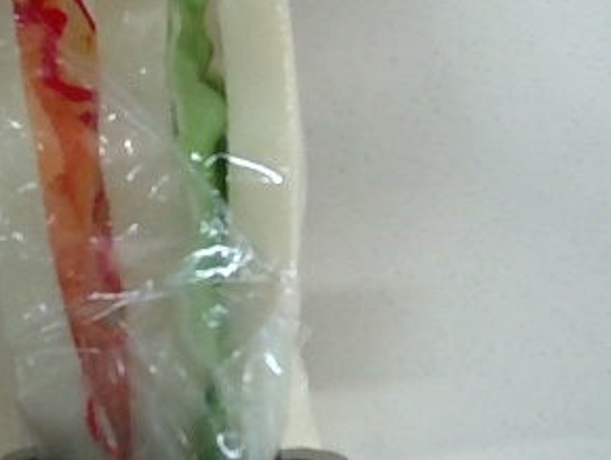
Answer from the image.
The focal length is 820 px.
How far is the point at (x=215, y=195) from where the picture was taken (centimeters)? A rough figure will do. In this image, the depth of the point at (x=215, y=195) is roughly 12 cm.
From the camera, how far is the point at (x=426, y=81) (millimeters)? Measured from the camera, the point at (x=426, y=81) is 182 mm away.
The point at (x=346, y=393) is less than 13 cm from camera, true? No
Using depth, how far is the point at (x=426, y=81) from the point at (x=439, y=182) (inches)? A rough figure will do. The estimated distance from the point at (x=439, y=182) to the point at (x=426, y=81) is 1 in.
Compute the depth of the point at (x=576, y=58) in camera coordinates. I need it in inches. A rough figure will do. The depth of the point at (x=576, y=58) is 7 in.
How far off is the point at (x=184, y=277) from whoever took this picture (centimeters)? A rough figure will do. Relative to the camera, the point at (x=184, y=277) sits at a depth of 12 cm.
